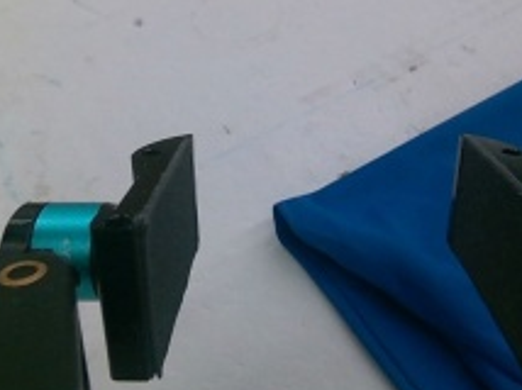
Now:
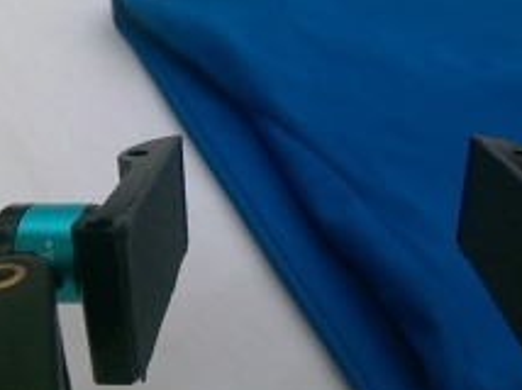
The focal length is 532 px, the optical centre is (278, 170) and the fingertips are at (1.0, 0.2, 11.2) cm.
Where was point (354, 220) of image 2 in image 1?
out of view
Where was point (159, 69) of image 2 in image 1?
[339, 293]
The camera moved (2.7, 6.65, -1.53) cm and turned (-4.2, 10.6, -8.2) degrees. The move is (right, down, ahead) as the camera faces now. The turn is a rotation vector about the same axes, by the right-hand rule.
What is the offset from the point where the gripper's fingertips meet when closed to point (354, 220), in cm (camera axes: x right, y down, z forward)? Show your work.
In image 1: out of view, so can't triangulate
Depth ≈ 16.8 cm
Right of the camera = (x - centre x) * depth / focal length = (354 - 278) * 16.8 / 532 = 2.4 cm
Down from the camera = (y - centre y) * depth / focal length = (220 - 170) * 16.8 / 532 = 1.6 cm
From the fingertips = (right, down, depth) - fingertips = (2.4, 1.6, 16.8) - (1.0, 0.2, 11.2) = (1.4, 1.4, 5.6) cm
Would the fingertips close on that exact spot? no
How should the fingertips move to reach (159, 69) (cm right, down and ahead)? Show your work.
In image 1: (339, 293)
Lens distortion: small
Without the rotation = (339, 293) rotated by (4.2, -10.6, 8.2) degrees = (225, 253)
Parallax in y = 253 - 69 = 184 px
Pixels from centre = 253 - 170 = 83 px
Depth = (focal length * move down - pixels from centre * move ahead) / parallax = (532 * 6.65 - 83 * (-1.53)) / 184 = (3537.8 - (-126.99)) / 184 = 3664.79 / 184 = 19.9 cm
Right of the camera = (x - centre x) * depth / focal length = (159 - 278) * 19.9 / 532 = -4.5 cm
Down from the camera = (y - centre y) * depth / focal length = (69 - 170) * 19.9 / 532 = -3.8 cm
From the fingertips = (right, down, depth) - fingertips = (-4.5, -3.8, 19.9) - (1.0, 0.2, 11.2) = (-5.5, -4.0, 8.7) cm
Would the fingertips close on that exact spot? no
